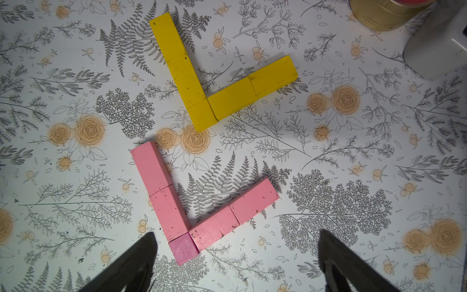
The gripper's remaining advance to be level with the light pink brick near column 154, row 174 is 0.11 meters.
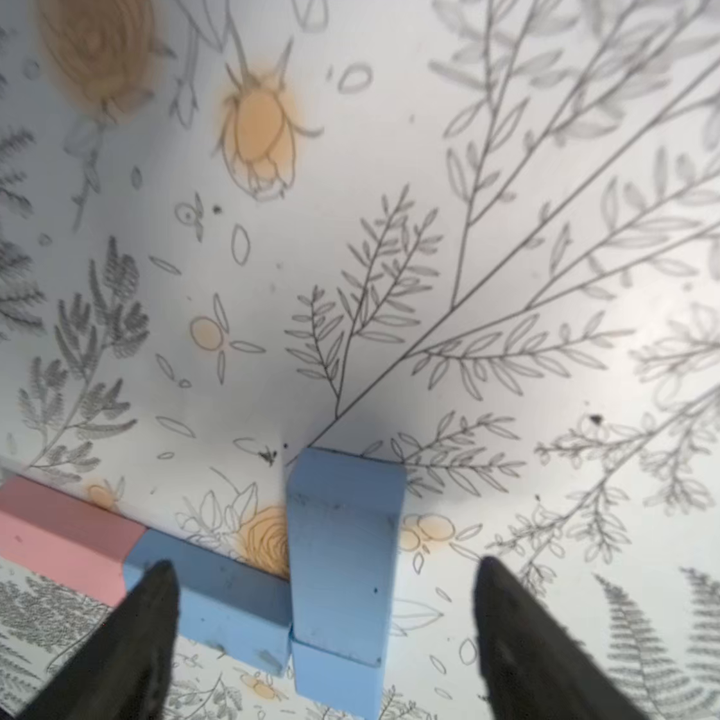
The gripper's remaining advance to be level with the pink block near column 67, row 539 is 0.04 meters.
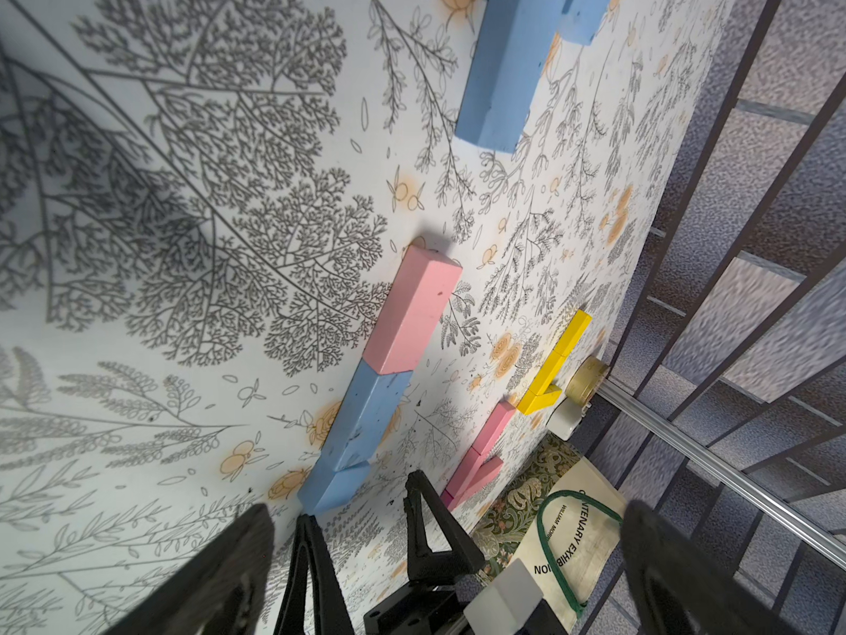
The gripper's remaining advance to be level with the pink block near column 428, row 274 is 0.09 meters.
